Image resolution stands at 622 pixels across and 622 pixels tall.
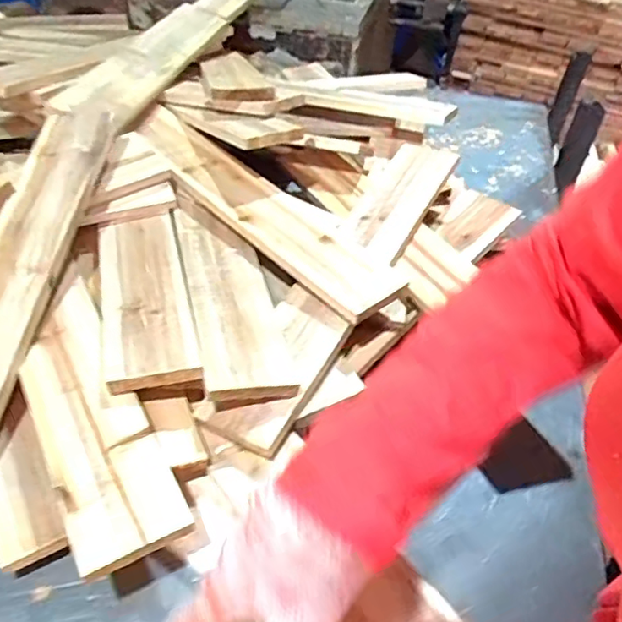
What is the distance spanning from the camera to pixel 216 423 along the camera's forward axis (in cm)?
51.2

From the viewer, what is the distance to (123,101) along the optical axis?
0.75 m

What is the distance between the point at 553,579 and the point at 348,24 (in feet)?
3.43

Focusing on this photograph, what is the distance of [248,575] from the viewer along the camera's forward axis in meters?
0.29

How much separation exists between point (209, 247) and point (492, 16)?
153.5cm

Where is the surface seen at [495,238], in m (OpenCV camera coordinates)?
(0.232, -0.091, 0.748)

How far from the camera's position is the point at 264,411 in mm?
512

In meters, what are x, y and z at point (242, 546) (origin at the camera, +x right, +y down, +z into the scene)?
(-0.035, 0.120, 0.304)

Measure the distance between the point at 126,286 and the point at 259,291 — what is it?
13.3 cm

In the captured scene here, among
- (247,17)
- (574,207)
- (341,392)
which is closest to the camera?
(574,207)

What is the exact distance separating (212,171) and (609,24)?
1515mm

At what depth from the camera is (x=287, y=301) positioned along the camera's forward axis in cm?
61.4

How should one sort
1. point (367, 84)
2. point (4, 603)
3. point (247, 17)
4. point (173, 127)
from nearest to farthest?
point (4, 603) → point (173, 127) → point (367, 84) → point (247, 17)

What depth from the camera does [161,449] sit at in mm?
478

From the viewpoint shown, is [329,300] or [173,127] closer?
[329,300]

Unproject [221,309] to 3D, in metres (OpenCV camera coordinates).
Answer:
(-0.087, -0.001, 0.580)

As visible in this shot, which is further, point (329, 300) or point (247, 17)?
point (247, 17)

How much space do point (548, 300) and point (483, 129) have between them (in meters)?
0.81

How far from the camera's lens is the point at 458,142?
40.88 inches

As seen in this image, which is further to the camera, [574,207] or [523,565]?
[523,565]

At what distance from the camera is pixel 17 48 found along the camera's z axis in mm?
948

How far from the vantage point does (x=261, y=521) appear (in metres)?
0.30

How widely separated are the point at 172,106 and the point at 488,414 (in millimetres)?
674
